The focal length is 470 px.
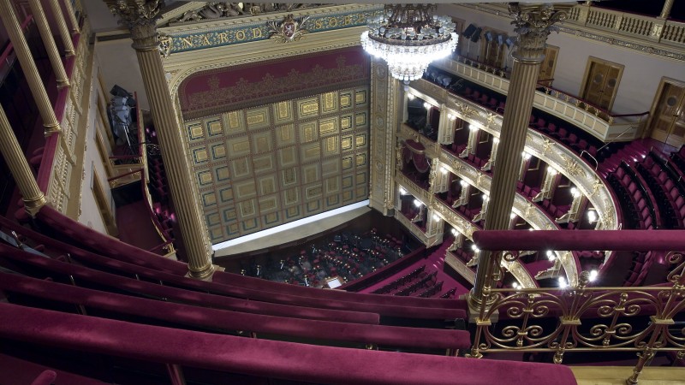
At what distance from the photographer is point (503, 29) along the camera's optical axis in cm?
1325

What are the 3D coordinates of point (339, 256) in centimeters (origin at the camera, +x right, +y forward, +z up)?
(-10, 1576, -212)

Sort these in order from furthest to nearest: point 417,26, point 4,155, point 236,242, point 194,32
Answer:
1. point 236,242
2. point 194,32
3. point 417,26
4. point 4,155

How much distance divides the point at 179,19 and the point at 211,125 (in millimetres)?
3039

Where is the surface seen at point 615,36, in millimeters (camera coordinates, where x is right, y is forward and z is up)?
(6049, 10531, 3466)

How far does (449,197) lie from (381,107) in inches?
144

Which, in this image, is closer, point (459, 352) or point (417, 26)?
point (459, 352)

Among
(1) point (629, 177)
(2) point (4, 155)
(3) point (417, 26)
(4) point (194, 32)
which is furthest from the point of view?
(4) point (194, 32)

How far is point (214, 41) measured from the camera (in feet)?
39.8

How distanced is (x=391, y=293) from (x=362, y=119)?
18.6 feet

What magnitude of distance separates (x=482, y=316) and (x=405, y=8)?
6088mm

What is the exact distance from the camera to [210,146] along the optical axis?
13703mm

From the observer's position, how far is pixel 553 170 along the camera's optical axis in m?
12.2

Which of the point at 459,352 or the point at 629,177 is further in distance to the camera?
the point at 629,177

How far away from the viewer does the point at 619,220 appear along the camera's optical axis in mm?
8391

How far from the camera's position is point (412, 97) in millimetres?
15602

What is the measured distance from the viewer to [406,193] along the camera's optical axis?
54.6ft

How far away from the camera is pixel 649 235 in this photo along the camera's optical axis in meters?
2.19

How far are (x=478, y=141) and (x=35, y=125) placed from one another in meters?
11.5

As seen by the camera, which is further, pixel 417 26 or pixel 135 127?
pixel 135 127

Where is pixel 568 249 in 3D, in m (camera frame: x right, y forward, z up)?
(1.09, 2.29, -0.27)

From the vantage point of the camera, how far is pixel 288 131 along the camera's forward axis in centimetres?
1456

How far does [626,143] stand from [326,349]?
11.5 m
